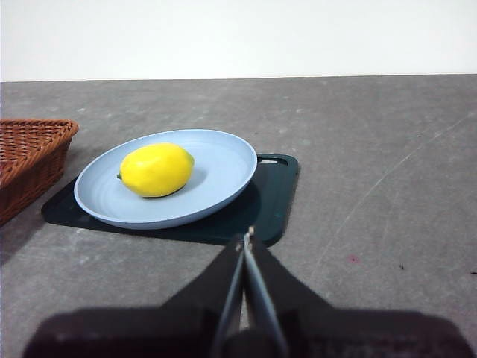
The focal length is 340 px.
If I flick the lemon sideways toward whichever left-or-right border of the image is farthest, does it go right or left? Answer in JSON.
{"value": "right"}
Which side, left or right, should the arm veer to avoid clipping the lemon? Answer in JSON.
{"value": "right"}
